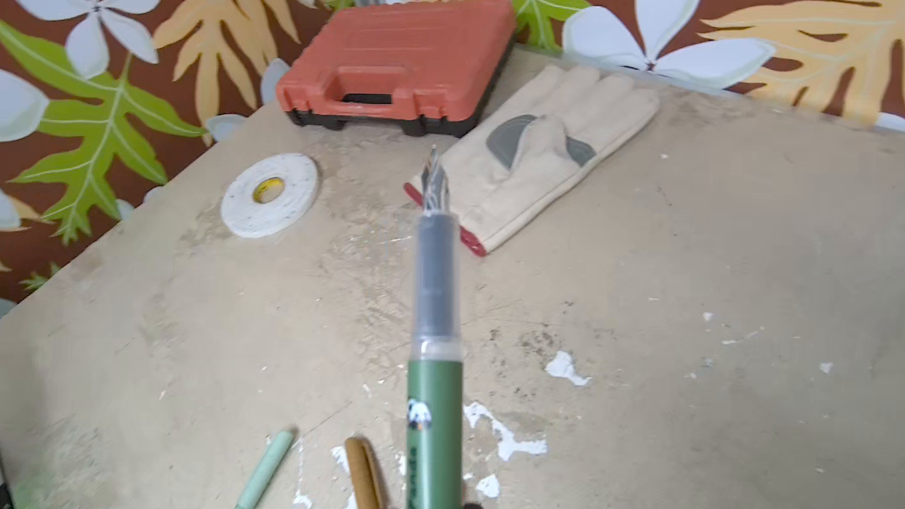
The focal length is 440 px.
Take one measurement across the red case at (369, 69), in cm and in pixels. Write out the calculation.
Physical span ≈ 26.8 cm
Opposite edges: (289, 69), (501, 69)
Span in pixels = 501 - 289 = 212 px
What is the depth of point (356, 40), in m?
0.558
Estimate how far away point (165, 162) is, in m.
0.628
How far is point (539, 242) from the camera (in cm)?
39.2
